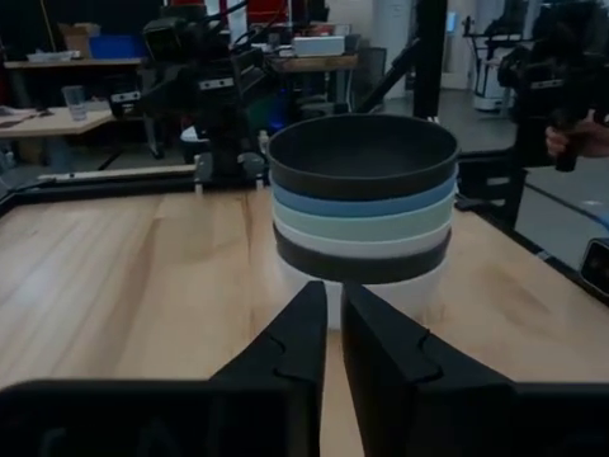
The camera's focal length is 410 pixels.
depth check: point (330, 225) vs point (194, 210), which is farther point (194, 210)
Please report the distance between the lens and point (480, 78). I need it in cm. approximately 533.6 centimetres
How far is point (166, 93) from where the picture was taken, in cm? approximately 50.7 centimetres
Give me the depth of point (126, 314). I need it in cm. approximately 39.7 centimetres
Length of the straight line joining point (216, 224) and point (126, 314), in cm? approximately 22.7 centimetres
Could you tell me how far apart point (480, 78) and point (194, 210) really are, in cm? approximately 562.6 centimetres
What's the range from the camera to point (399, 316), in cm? approximately 8.2 centimetres
